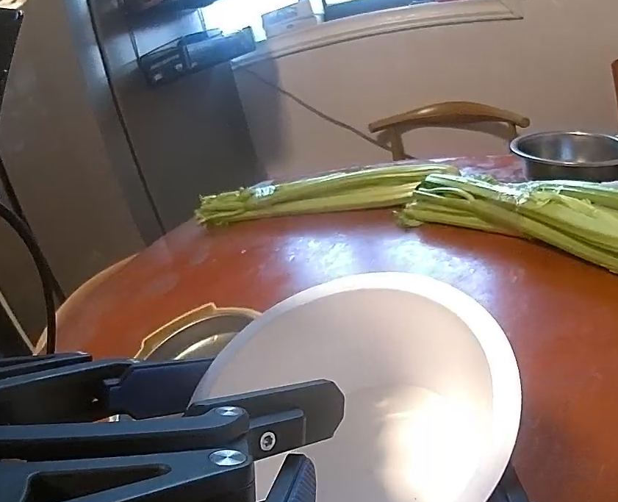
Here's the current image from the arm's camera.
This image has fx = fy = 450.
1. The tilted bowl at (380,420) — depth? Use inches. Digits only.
6
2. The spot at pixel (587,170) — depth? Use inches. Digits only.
17
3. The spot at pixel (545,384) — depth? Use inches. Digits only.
10
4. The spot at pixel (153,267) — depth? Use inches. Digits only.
26
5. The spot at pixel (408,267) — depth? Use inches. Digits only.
18
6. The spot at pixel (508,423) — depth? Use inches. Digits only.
4
